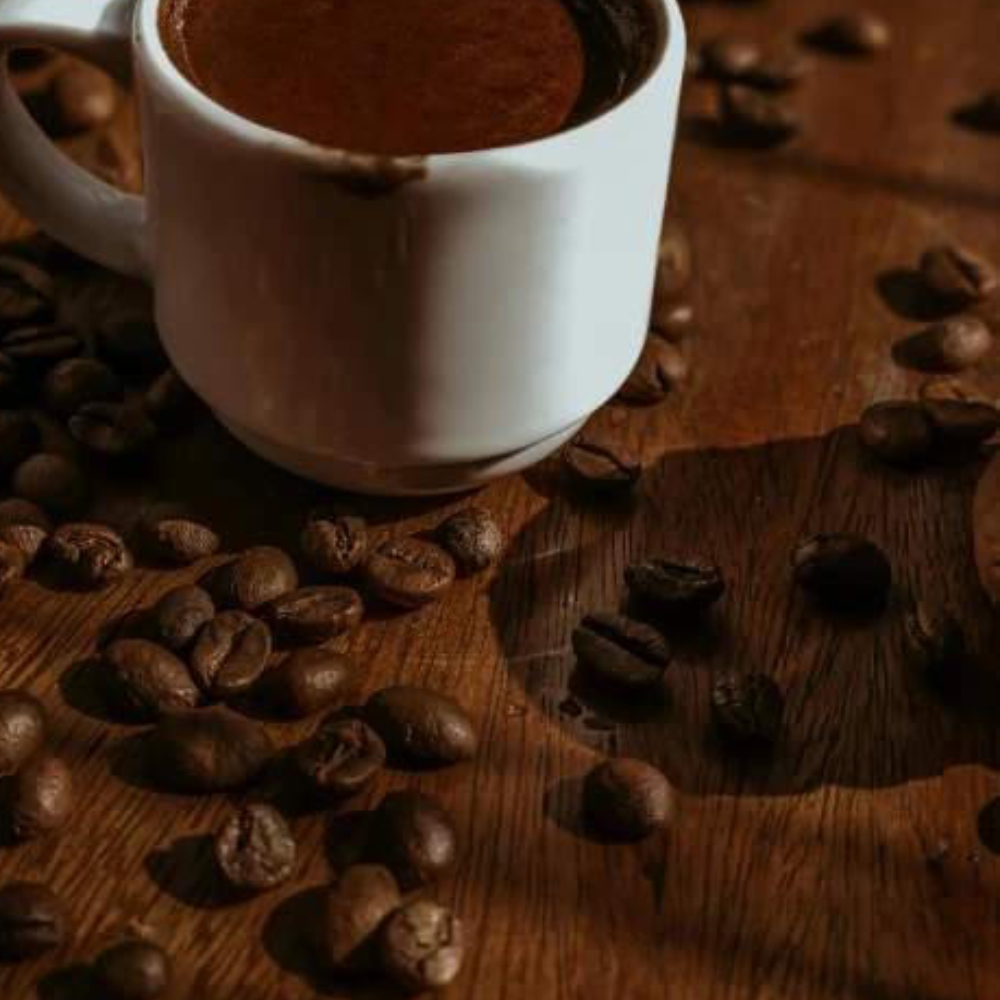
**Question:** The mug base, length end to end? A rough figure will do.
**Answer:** Tip to tip, the mug base measures about 4 cm.

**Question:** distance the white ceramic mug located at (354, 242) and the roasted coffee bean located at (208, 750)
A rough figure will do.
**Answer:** The distance of the white ceramic mug located at (354, 242) from the roasted coffee bean located at (208, 750) is about 5 cm.

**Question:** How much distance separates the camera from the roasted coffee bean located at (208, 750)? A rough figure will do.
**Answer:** The distance between the camera and the roasted coffee bean located at (208, 750) comes out to 30 cm.

